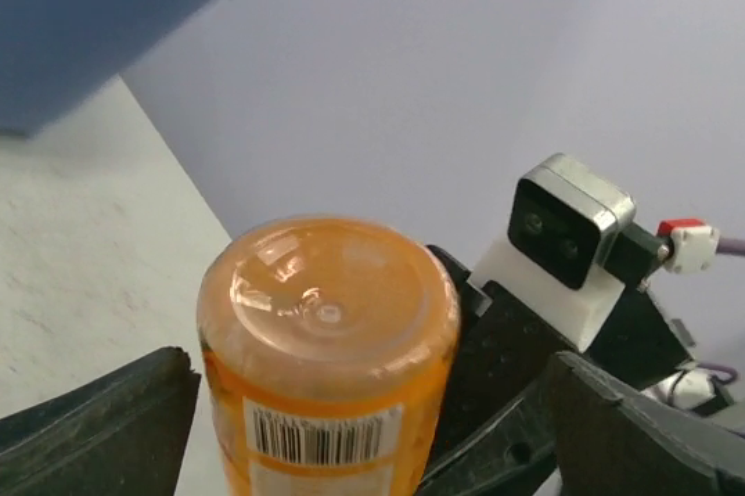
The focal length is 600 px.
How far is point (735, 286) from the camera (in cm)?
79.0
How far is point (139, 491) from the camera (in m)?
0.116
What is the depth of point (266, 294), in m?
0.125
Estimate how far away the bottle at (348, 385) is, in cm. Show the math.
Physical span ≈ 5.1 cm
Endpoints: (214, 407), (449, 369)
Span in pixels = sqrt((449 - 214)^2 + (407 - 369)^2) = 238 px
Depth = focal length * physical span / span in pixels = 600 * 5.1 / 238 = 12.9 cm
